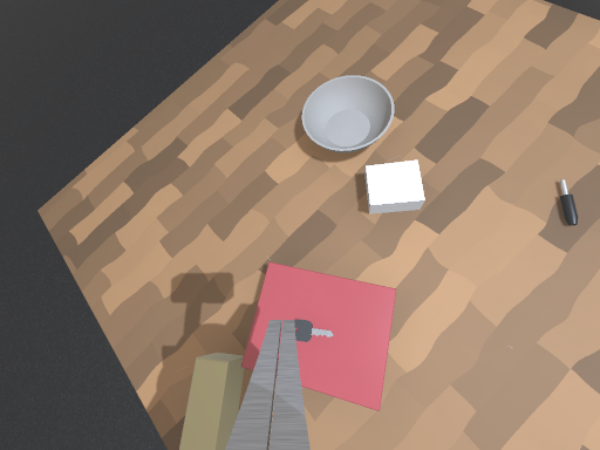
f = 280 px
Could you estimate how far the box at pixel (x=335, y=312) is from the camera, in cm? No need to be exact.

27 centimeters

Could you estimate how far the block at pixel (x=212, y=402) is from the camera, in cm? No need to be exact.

25 centimeters

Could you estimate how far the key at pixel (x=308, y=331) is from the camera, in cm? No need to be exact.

26 centimeters

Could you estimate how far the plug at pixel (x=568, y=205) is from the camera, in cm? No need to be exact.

28 centimeters

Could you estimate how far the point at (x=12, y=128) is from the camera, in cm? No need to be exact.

192 centimeters

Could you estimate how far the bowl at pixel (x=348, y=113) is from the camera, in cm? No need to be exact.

37 centimeters

